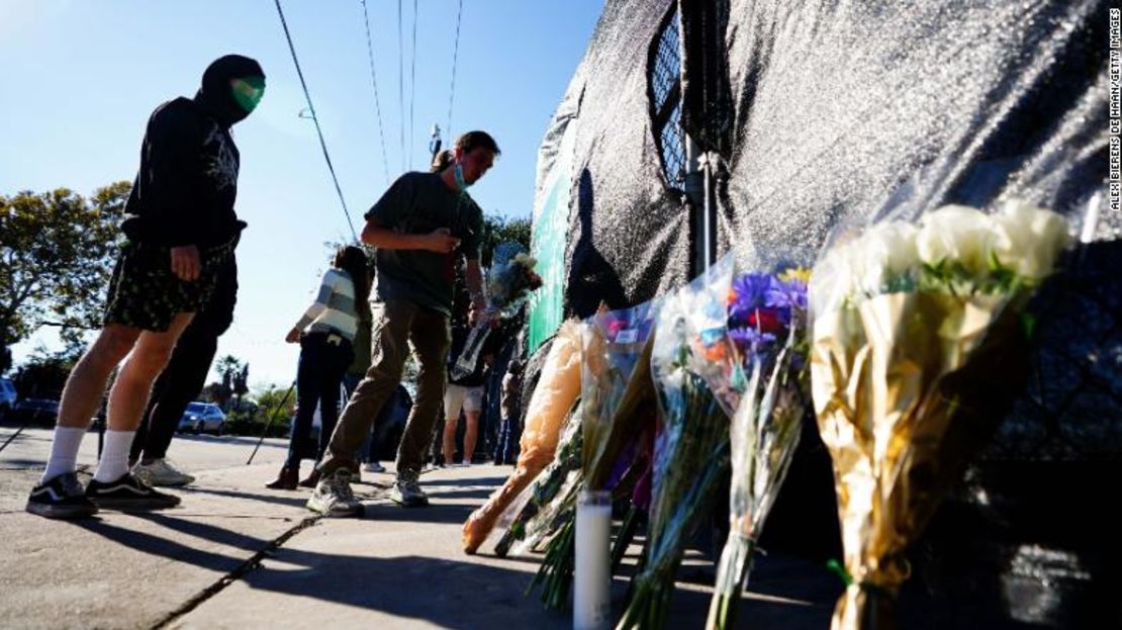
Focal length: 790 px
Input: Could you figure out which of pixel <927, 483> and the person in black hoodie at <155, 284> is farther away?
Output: My answer is the person in black hoodie at <155, 284>.
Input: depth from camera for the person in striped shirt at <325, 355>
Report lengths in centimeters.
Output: Looks like 432.9 cm.
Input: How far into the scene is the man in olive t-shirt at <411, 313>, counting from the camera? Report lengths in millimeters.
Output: 3269 mm from the camera.
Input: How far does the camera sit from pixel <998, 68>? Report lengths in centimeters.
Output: Around 166.9 cm.
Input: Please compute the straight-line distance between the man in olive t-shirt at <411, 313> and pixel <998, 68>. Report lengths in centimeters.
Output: Straight line: 228.4 cm.
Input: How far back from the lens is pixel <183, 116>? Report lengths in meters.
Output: The camera is 2.843 m from pixel <183, 116>.
